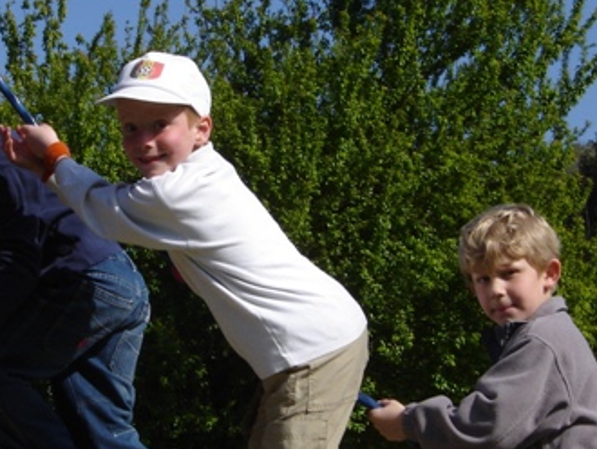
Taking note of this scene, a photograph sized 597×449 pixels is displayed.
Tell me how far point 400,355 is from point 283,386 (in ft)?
55.3

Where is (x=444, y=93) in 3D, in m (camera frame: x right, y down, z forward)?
(2.24, -2.02, 24.50)

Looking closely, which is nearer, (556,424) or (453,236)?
(556,424)

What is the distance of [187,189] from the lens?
4.30 m

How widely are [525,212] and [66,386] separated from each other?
1.60 metres

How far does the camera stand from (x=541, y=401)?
3828 mm

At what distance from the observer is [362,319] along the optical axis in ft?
15.0

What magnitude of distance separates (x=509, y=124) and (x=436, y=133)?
1289mm

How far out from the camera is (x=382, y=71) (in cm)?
2547

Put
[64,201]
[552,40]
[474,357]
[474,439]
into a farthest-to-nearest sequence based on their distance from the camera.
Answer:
[552,40] → [474,357] → [64,201] → [474,439]

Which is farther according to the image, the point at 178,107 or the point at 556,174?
the point at 556,174

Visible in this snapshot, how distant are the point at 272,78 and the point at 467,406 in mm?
18655

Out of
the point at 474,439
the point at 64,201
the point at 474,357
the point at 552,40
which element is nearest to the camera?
the point at 474,439

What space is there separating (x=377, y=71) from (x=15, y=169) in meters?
20.6

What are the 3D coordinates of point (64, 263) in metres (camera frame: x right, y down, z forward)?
(-0.71, 0.12, 4.78)

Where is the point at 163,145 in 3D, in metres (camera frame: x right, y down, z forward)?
(-0.38, -0.22, 4.45)

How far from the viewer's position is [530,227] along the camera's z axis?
403 cm

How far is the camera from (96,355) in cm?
489

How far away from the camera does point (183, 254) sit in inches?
174

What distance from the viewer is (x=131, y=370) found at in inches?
195

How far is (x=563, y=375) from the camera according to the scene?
387 centimetres

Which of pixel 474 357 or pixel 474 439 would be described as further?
pixel 474 357

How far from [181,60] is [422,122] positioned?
64.9 feet
